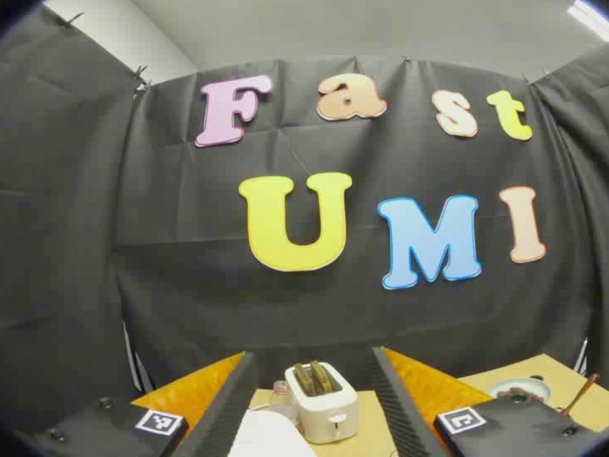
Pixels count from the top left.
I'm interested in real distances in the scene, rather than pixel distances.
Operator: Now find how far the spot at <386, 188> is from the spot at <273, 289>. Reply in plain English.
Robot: Roughly 50.6cm in a straight line.
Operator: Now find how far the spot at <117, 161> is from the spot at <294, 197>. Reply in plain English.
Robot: Roughly 73.5cm in a straight line.
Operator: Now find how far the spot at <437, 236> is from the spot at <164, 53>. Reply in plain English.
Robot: Roughly 259.1cm in a straight line.
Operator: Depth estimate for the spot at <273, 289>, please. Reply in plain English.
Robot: It's roughly 80.1cm from the lens.
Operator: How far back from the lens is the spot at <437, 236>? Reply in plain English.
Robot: Approximately 78.8cm.
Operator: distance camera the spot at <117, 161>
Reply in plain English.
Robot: It's 83.9cm away.
